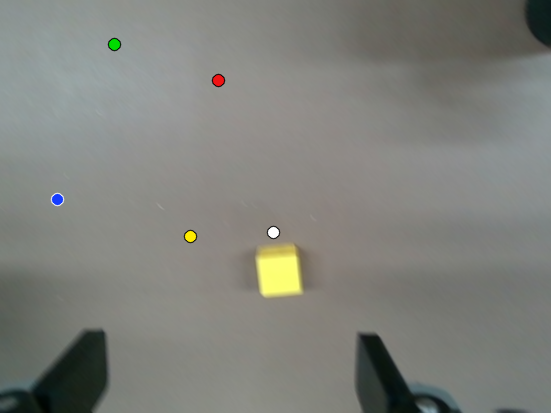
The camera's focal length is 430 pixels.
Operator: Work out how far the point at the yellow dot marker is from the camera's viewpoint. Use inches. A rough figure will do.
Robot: 22 inches
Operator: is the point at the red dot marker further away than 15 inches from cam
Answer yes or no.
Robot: Yes
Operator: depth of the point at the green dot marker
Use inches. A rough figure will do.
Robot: 20 inches
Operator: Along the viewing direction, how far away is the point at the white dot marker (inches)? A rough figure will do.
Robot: 22 inches
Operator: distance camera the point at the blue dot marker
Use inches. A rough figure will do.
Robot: 22 inches
